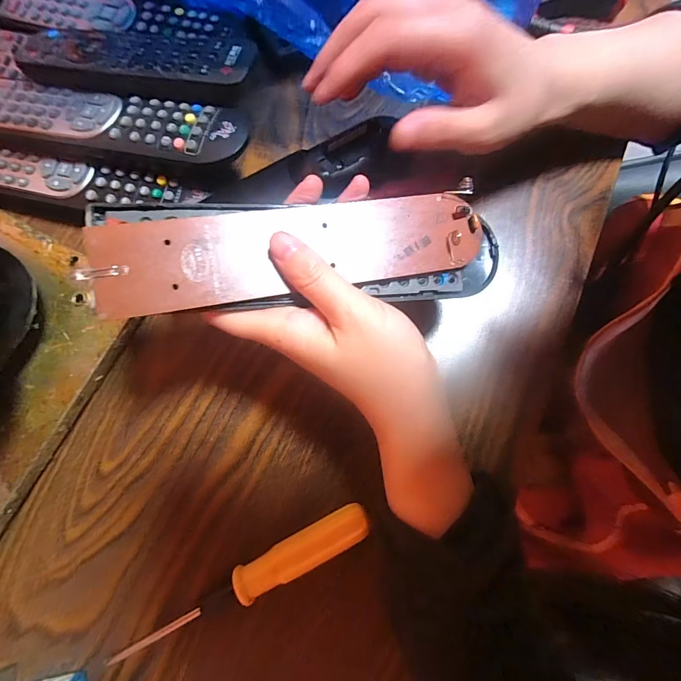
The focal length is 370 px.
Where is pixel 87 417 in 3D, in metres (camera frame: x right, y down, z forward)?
(-0.163, 0.050, 0.238)

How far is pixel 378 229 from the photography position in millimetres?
184

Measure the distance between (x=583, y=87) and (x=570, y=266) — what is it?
0.11 metres

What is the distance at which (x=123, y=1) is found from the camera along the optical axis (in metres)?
0.28

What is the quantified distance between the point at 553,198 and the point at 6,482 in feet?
1.33

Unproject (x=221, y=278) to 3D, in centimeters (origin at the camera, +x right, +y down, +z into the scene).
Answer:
(-5.3, -2.7, 16.5)

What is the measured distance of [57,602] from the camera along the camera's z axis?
8.49 inches

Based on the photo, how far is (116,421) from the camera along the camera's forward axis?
238 millimetres

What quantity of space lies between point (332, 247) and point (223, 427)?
136mm

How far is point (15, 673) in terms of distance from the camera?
20.8 cm

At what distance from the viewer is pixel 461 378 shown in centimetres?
24.5

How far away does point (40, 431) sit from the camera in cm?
23.1

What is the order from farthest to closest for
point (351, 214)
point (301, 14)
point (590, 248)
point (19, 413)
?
point (590, 248), point (19, 413), point (301, 14), point (351, 214)

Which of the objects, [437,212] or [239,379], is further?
[239,379]

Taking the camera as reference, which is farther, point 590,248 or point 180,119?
point 590,248

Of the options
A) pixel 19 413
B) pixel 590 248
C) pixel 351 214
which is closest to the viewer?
pixel 351 214

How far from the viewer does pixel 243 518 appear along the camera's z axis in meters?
0.23

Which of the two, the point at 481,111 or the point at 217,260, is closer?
the point at 217,260

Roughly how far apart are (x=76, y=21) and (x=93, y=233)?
0.25 m

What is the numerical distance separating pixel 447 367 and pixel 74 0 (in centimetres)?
39.1

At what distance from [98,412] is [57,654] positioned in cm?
13.5

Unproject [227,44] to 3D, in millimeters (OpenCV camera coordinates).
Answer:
(-73, -189, 236)

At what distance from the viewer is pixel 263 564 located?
0.673 ft
